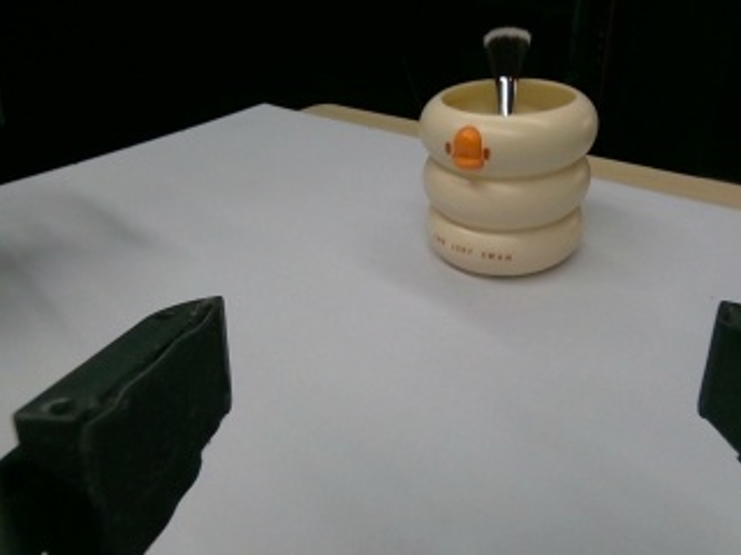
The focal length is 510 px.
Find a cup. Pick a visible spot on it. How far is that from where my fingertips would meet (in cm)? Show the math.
Where the fingertips would meet: pixel (453, 306), depth ≈ 11.2 cm
Cup: pixel (505, 172), depth ≈ 26.7 cm
Forward = object depth - fingertip depth = 26.7 - 11.2 = 15.5 cm
Right of the fingertips ≈ 4.0 cm
Down from the fingertips ≈ -6.2 cm
Total distance = √(forward² + right² + down²) = √(15.5² + 4.0² + (-6.2)²) = 17.2 cm
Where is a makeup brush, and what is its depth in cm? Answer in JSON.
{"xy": [508, 40], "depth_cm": 30.6}
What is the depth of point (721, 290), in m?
0.284
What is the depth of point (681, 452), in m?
0.201
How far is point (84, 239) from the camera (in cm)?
39.6
